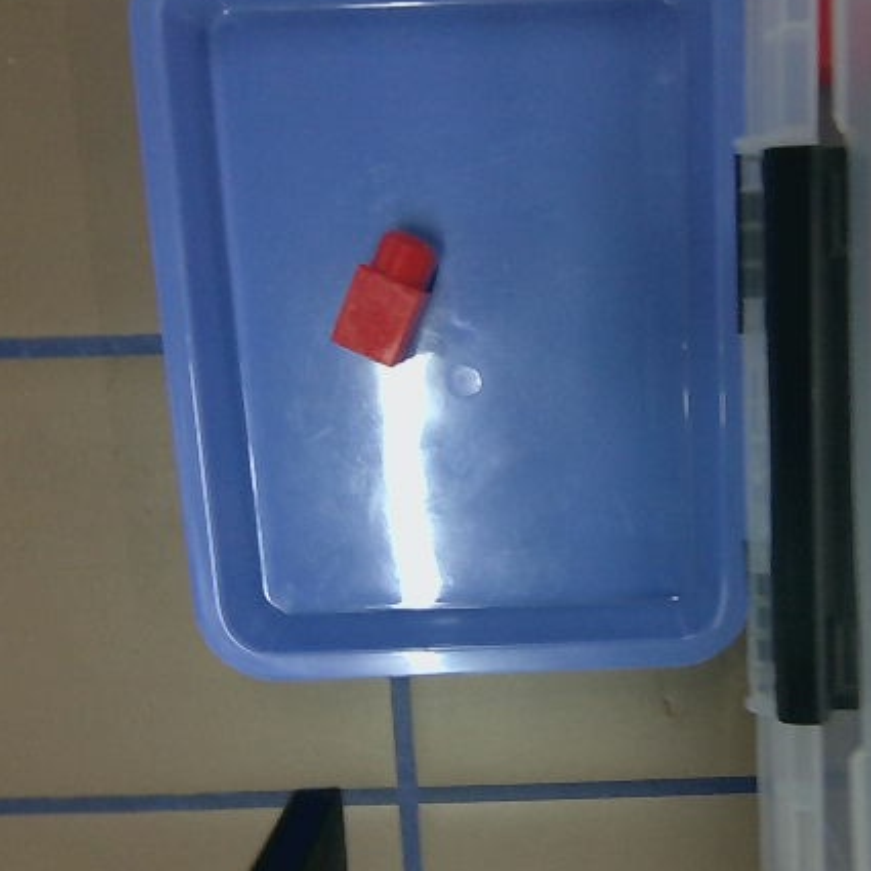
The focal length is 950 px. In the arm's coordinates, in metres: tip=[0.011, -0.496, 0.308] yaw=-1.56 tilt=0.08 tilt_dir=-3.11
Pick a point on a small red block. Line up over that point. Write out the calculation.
Small red block: at (388, 296)
Spot straight below the gripper: (578, 464)
Gap right in the image ≈ -0.086 m
Gap up in the image ≈ 0.083 m
Image right, in the arm's axes = (cos(yaw), sin(yaw)) = (cos(-1.56), sin(-1.56)) = (0.011, -1.000)
Image up, in the arm's axes = (-sin(yaw), cos(yaw)) = (1.000, 0.011)
Move = gap right · image right + gap up · image up = -0.086 · (0.011, -1.000) + 0.083 · (1.000, 0.011) = (0.082, 0.087) m
Target = tip + move = (0.011, -0.496) + (0.082, 0.087) = (0.093, -0.409) m
Length of the move = √(0.082² + 0.087²) = 0.120 m
Lined up already (within 0.02 m)? 0.120 ≥ 0.02, so no
